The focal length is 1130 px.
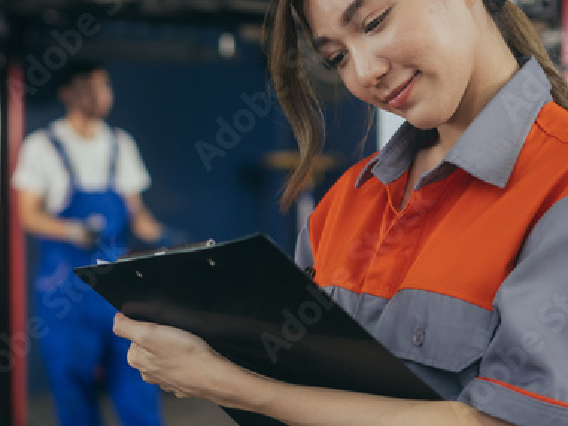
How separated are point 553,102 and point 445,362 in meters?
0.25

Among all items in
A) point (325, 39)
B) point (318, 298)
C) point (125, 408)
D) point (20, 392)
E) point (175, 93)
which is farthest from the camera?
point (175, 93)

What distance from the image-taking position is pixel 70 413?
4.25 m

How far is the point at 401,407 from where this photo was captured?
85 centimetres

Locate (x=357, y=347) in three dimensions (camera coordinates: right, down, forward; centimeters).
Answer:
(5, 10, 84)

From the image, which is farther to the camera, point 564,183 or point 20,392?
point 20,392

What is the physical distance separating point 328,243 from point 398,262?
5.0 inches

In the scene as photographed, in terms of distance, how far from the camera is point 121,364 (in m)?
4.30

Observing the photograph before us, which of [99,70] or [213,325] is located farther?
[99,70]

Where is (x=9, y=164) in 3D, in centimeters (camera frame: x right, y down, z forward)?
(-123, -22, 501)

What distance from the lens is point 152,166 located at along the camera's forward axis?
21.7 ft

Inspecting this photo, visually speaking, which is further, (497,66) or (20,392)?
(20,392)

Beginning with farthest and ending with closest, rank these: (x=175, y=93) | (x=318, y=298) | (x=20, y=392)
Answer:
(x=175, y=93)
(x=20, y=392)
(x=318, y=298)

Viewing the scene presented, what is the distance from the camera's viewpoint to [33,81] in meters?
5.82

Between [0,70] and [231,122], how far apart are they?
8.33ft

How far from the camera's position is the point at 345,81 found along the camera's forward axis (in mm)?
975

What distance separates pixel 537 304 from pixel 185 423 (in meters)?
4.69

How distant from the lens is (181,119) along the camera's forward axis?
269 inches

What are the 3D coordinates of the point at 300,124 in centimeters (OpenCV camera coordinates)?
(2, -9, 112)

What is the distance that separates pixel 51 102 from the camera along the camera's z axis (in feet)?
19.5

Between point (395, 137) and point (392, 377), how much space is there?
283 millimetres

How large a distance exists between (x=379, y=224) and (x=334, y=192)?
0.38 feet

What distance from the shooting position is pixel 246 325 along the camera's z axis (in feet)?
2.95
